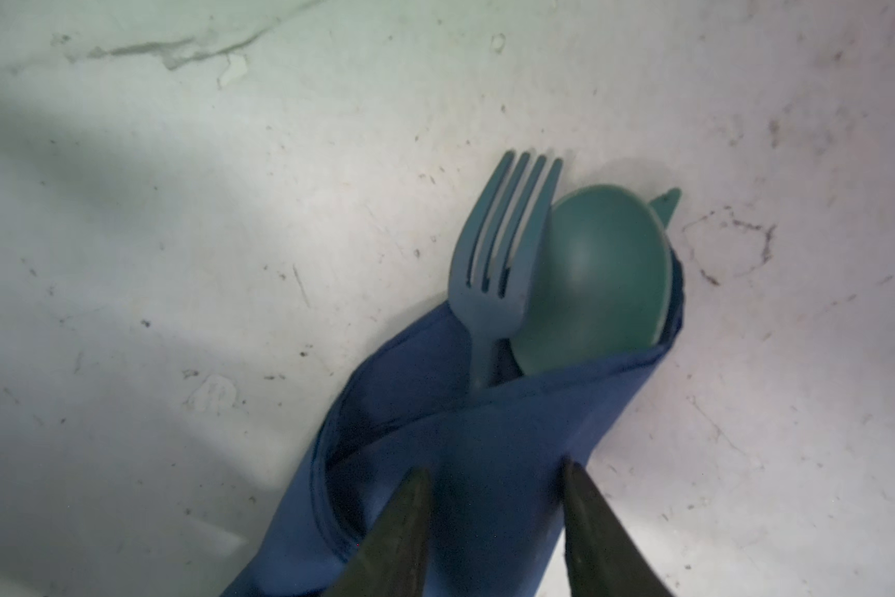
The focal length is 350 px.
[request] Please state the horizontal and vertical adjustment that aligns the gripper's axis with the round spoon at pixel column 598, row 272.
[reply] Right: 2.8 cm, up: 5.0 cm
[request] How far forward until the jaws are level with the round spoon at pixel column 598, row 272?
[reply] Approximately 1.9 cm
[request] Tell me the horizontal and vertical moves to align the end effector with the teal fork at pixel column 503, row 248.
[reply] Right: 0.4 cm, up: 5.4 cm
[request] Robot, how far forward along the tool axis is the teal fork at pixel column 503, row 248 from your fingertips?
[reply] Approximately 2.3 cm
